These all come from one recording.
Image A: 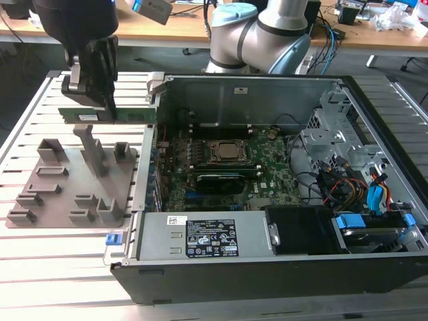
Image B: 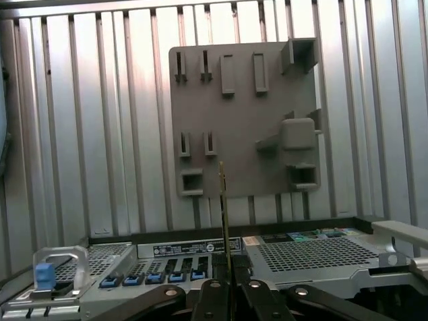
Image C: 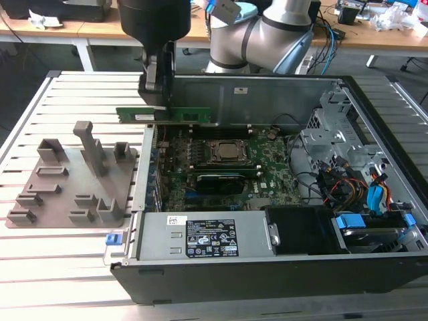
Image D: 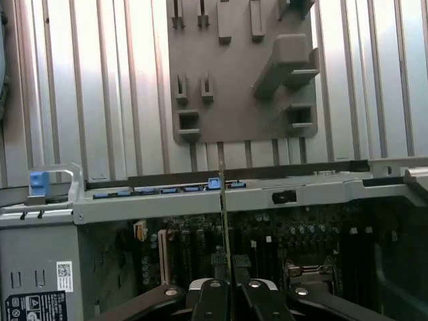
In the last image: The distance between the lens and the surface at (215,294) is 10.4 cm.
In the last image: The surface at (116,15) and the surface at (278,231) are 38.9 cm apart.
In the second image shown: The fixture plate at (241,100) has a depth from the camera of 38.1 cm.
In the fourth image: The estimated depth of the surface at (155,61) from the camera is 38.9 cm.
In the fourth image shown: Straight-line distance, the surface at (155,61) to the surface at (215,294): 35.8 cm.
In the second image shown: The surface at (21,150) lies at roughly 38.1 cm from the camera.
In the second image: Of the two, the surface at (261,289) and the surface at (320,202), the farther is the surface at (320,202).
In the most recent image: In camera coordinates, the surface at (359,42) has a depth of 39.4 cm.
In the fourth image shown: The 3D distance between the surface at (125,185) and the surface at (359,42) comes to 40.1 cm.
